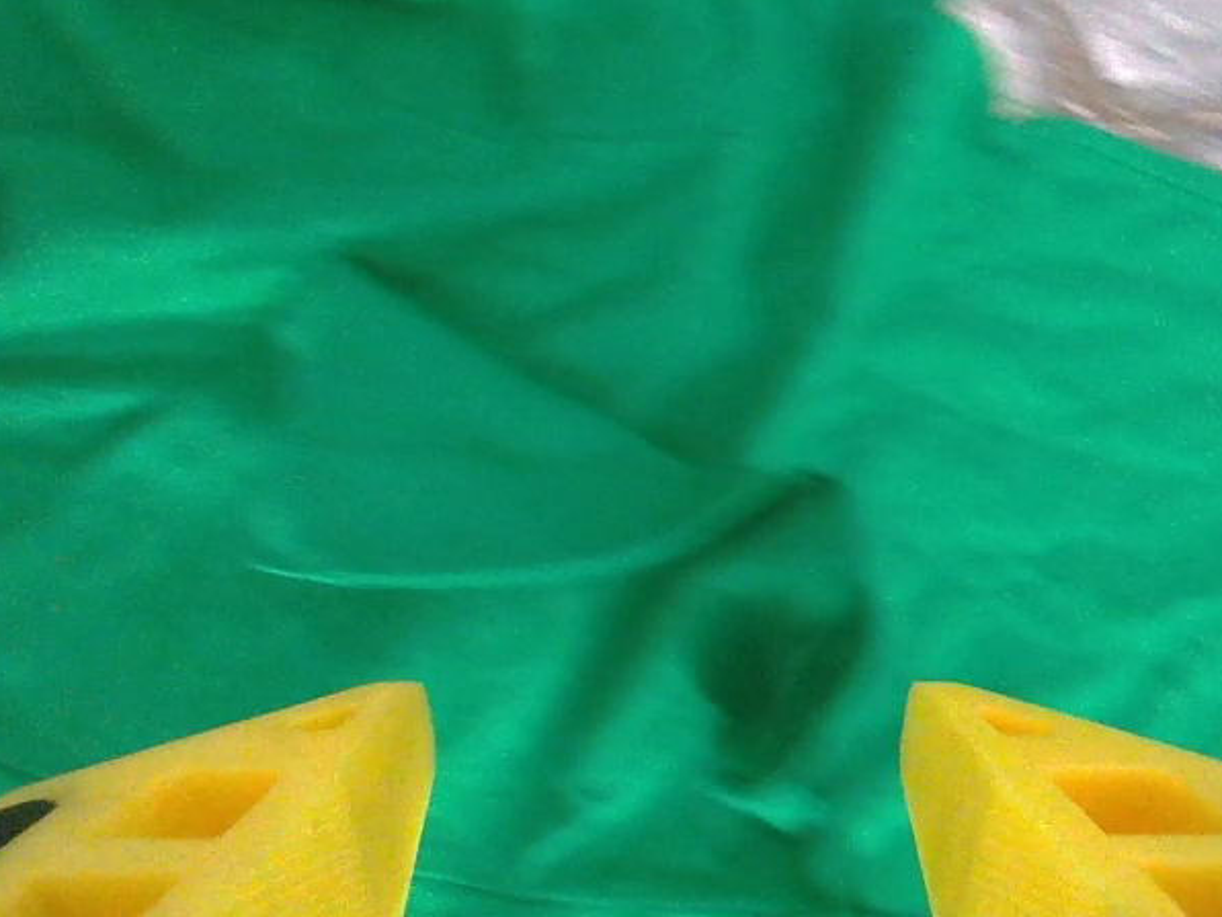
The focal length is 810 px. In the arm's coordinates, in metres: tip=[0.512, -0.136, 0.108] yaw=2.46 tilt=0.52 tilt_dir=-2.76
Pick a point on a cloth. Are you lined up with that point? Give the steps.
Cloth: at (579, 333)
Where the gripper would land: (565, 593)
Gap right in the image ~ 0.003 m
Gap up in the image ~ 0.055 m
Image right, in the arm's axes = (cos(yaw), sin(yaw)) = (cos(2.46), sin(2.46)) = (-0.777, 0.630)
Image up, in the arm's axes = (-sin(yaw), cos(yaw)) = (-0.630, -0.777)
Move = gap right * image right + gap up * image up = 0.003 * (-0.777, 0.630) + 0.055 * (-0.630, -0.777) = (-0.037, -0.041) m
Target = tip + move = (0.512, -0.136) + (-0.037, -0.041) = (0.475, -0.177) m
Length of the move = sqrt((-0.037)**2 + (-0.041)**2) = 0.055 m
Lined up (within 0.02 m)? 0.055 >= 0.02, so no
